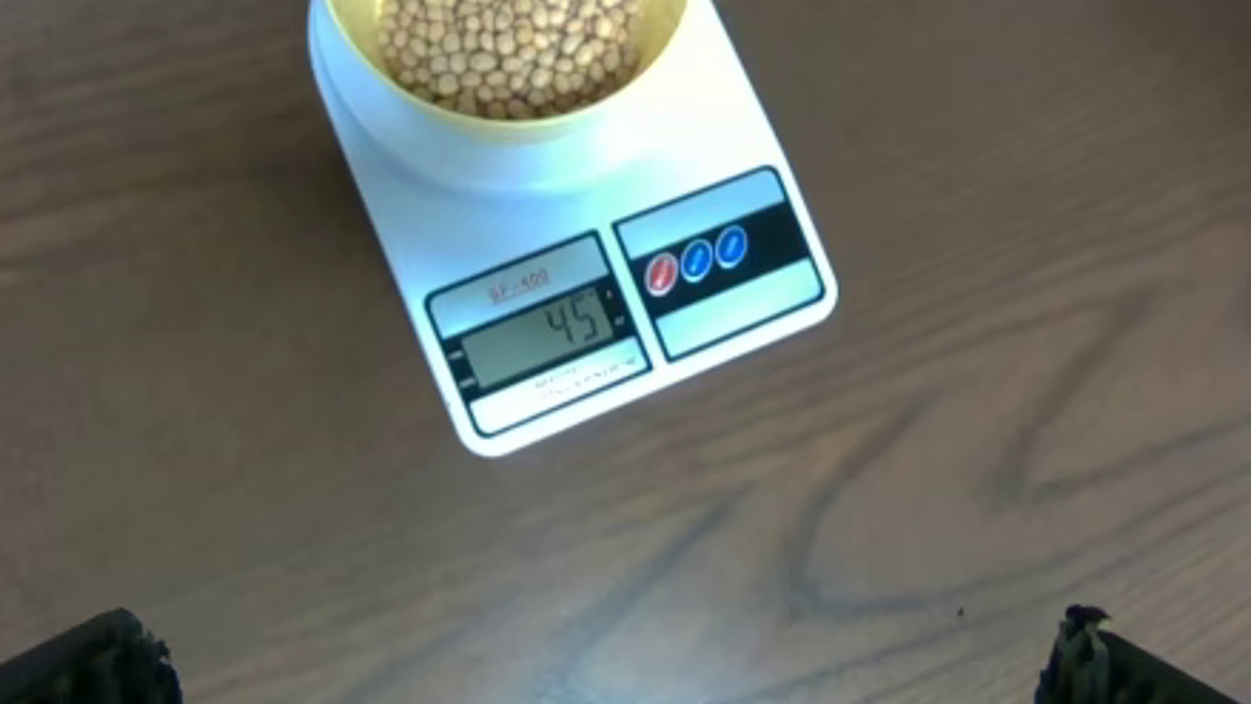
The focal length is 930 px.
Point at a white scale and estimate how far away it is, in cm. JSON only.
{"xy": [602, 252], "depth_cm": 33.6}
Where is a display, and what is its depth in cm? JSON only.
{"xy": [565, 326], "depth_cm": 33.1}
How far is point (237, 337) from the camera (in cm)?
33.7
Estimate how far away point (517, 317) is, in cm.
32.9
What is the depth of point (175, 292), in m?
0.337
